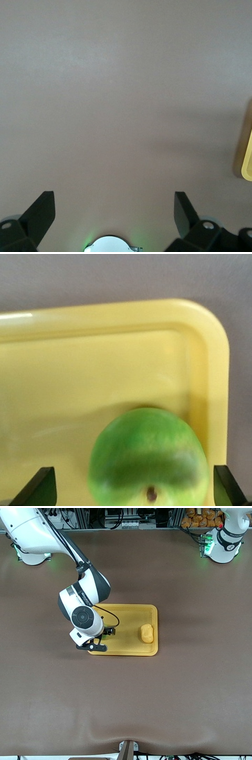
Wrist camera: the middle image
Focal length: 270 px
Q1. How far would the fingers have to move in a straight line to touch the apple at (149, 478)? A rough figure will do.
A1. 1 cm

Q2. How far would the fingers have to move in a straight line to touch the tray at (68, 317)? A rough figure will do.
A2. 10 cm

